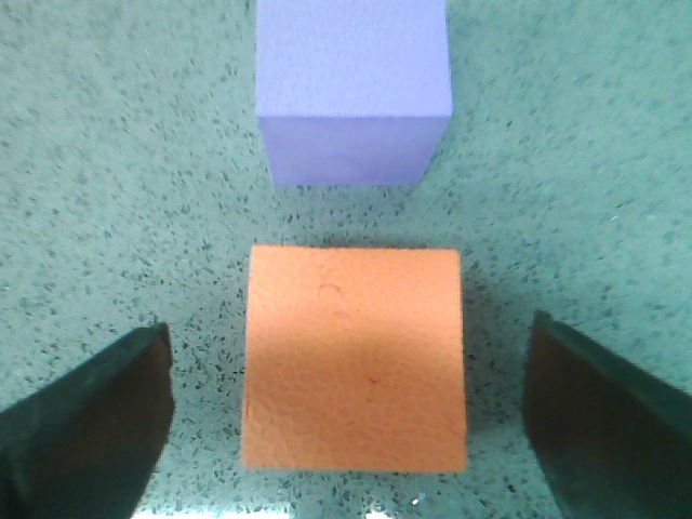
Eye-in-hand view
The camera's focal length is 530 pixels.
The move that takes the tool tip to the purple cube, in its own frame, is 0.1in to the right, 2.3in up and 2.7in forward.
